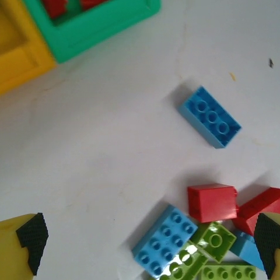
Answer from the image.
Prompt: From the tips of the fingers, how far is it to the single blue brick located at (209,116) (centimeters)?
Response: Around 18.0 centimeters.

Prompt: Up or down, going by the wrist camera, to point the end effector at the blue eight-stud brick located at (166,240)?
Response: Down.

Prompt: How far forward, along the gripper's axis, is the blue eight-stud brick located at (166,240) from the tips of the jaws (centimeters)?
Response: Around 8.9 centimeters.

Prompt: gripper has to go left to reach the blue eight-stud brick located at (166,240)?
Response: No.

